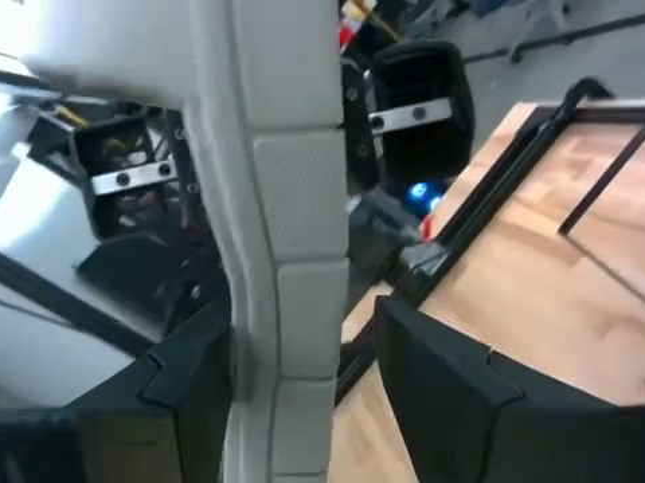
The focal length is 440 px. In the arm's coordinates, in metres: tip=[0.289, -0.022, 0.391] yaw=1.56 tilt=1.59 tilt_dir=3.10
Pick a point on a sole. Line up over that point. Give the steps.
Sole: pixel (278, 322)
Going straight down, the gripper lands: right of the picture
Gap right in the picture ≈ -0.001 m
Gap up in the picture ≈ -0.014 m
Picture right, in the arm's axes = (cos(yaw), sin(yaw)) = (cos(1.56), sin(1.56)) = (0.011, 1.000)
Picture up, in the arm's axes = (-sin(yaw), cos(yaw)) = (-1.000, 0.011)
Move = gap right × picture right + gap up × picture up = -0.001 × (0.011, 1.000) + (-0.014) × (-1.000, 0.011) = (0.014, -0.001) m
Target = tip + move = (0.289, -0.022) + (0.014, -0.001) = (0.303, -0.023) m
Distance to move = √(0.014² + (-0.001)²) = 0.014 m
Lined up before the move (within 0.02 m)? 0.014 < 0.02, so yes
